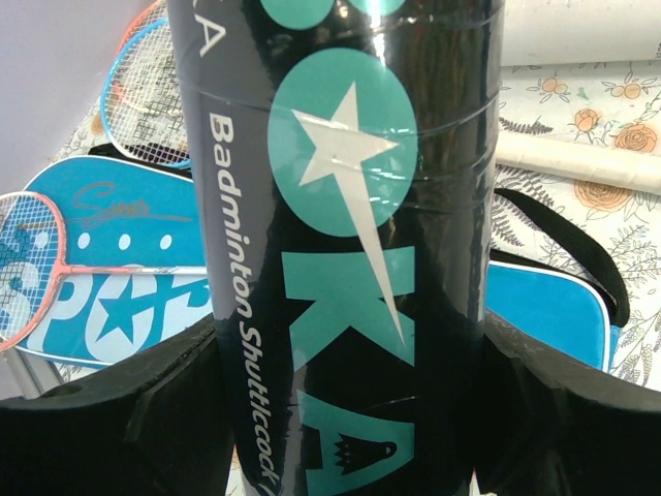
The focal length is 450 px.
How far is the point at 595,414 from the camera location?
0.180 ft

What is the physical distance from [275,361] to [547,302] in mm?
264

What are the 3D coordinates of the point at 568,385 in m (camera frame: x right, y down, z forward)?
(0.040, 0.023, 0.071)

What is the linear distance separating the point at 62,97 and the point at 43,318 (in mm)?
298

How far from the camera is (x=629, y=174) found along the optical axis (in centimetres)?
28.8

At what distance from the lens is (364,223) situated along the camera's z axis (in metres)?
0.07

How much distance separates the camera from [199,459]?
0.301 ft

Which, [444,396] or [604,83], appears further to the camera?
[604,83]

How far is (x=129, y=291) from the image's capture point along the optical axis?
481 mm

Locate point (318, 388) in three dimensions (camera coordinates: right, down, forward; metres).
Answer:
(-0.002, 0.026, 0.084)

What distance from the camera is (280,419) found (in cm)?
8.9

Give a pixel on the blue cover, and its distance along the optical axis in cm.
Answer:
(132, 310), 47.1 cm

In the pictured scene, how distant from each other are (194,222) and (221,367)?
0.39 meters

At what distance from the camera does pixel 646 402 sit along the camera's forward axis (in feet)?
0.20

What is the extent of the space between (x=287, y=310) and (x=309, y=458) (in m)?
0.03

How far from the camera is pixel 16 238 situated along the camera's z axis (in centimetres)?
58.3

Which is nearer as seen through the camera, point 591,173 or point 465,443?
point 465,443

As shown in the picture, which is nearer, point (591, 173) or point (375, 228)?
point (375, 228)
